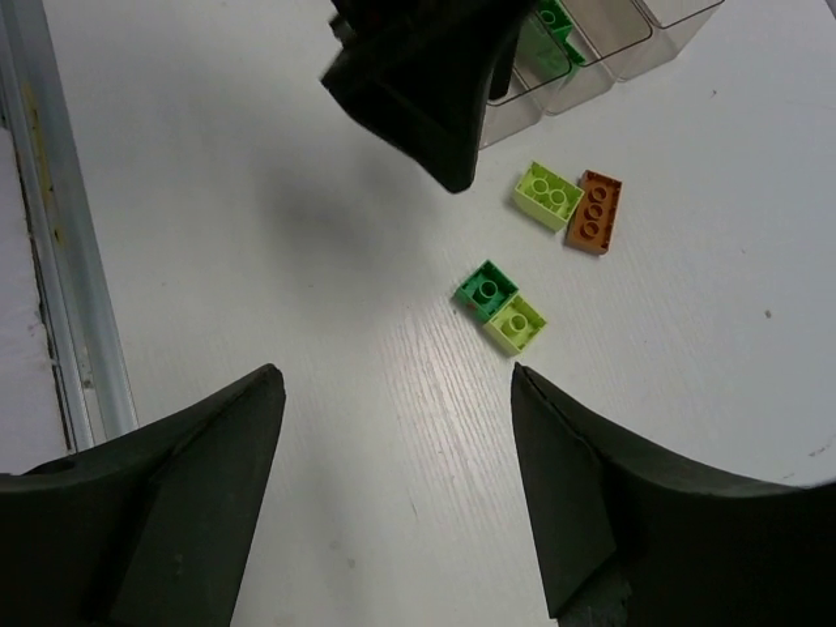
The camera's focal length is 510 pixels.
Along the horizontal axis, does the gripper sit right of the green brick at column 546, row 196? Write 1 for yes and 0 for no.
0
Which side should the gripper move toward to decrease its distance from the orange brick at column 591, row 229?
right
